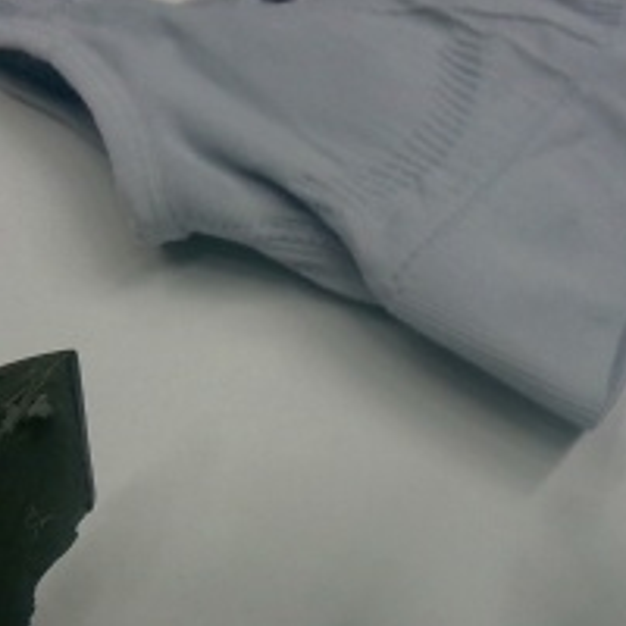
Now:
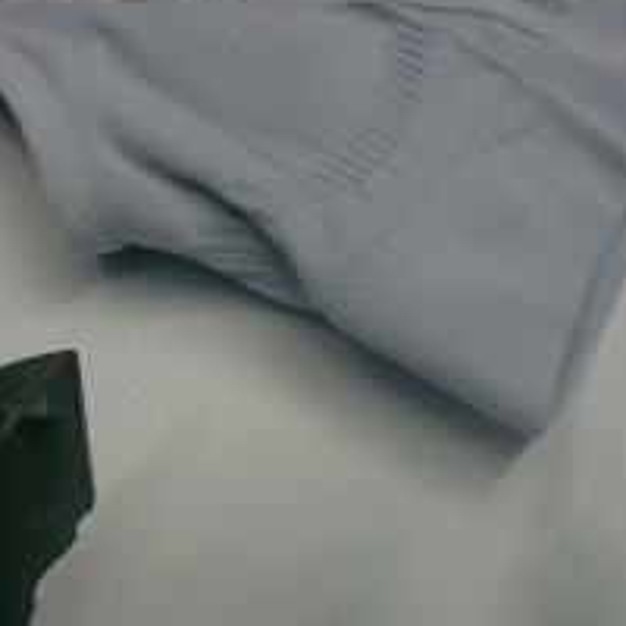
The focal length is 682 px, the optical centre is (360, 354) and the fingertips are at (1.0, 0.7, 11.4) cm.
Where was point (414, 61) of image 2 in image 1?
[471, 65]
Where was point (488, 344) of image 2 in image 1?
[544, 336]
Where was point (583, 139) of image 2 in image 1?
out of view
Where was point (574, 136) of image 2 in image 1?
out of view
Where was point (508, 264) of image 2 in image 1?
[563, 262]
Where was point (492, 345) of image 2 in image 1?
[548, 338]
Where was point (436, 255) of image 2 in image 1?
[493, 250]
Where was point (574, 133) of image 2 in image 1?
out of view
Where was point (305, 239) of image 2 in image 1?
[366, 231]
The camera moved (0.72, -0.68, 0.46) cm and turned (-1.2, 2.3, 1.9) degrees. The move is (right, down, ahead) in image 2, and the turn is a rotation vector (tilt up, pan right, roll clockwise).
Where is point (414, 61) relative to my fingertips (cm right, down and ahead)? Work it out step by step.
In image 1: (471, 65)
Lens distortion: small
Corrected for the turn = (471, 65) rotated by (1.2, -2.3, -1.9) degrees = (434, 47)
Shift in x = 434 - 414 = 20 px
Pixels from centre = 434 - 360 = 74 px
Depth = (focal length × move right - pixels from centre × move ahead) / shift = (682 × 0.72 - 74 × 0.46) / 20 = (491.04 - 34.04) / 20 = 457 / 20 = 22.9 cm
Right of the camera = (x - centre x) × depth / focal length = (414 - 360) × 22.9 / 682 = 1.8 cm
Down from the camera = (y - centre y) × depth / focal length = (61 - 354) × 22.9 / 682 = -9.8 cm
From the fingertips = (right, down, depth) - fingertips = (1.8, -9.8, 22.9) - (1.0, 0.7, 11.4) = (0.8, -10.5, 11.5) cm
If I closed now, would that point be between the fingertips? no
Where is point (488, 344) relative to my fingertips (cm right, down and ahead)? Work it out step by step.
In image 1: (544, 336)
Lens distortion: small
Corrected for the turn = (544, 336) rotated by (1.2, -2.3, -1.9) degrees = (514, 316)
Shift in y = 316 - 344 = -28 px
Pixels from centre = 316 - 354 = -38 px
Depth = (focal length × move down - pixels from centre × move ahead) / shift = (682 × (-0.68) - (-38) × 0.46) / (-28) = (-463.76 - (-17.48)) / (-28) = -446.28 / (-28) = 15.9 cm
Right of the camera = (x - centre x) × depth / focal length = (488 - 360) × 15.9 / 682 = 3.0 cm
Down from the camera = (y - centre y) × depth / focal length = (344 - 354) × 15.9 / 682 = -0.2 cm
From the fingertips = (right, down, depth) - fingertips = (3.0, -0.2, 15.9) - (1.0, 0.7, 11.4) = (2.0, -0.9, 4.5) cm
If I closed now, would that point be between the fingertips? no
